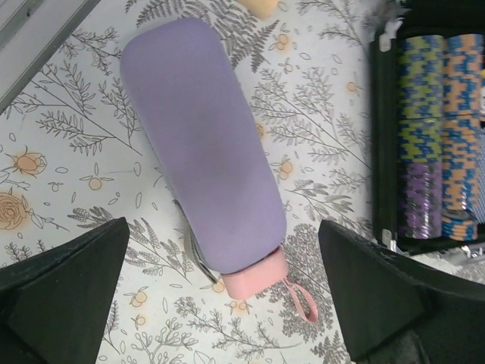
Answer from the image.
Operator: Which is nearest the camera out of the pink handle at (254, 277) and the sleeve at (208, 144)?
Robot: the sleeve
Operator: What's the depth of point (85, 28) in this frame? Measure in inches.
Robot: ~9.1 inches
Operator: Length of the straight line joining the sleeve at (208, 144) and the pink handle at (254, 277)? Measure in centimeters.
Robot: ~10.7 centimeters
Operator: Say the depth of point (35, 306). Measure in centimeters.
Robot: ~7.5 centimeters
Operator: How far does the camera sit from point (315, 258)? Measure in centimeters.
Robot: ~30.9 centimeters
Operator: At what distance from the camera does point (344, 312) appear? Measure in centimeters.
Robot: ~11.8 centimeters
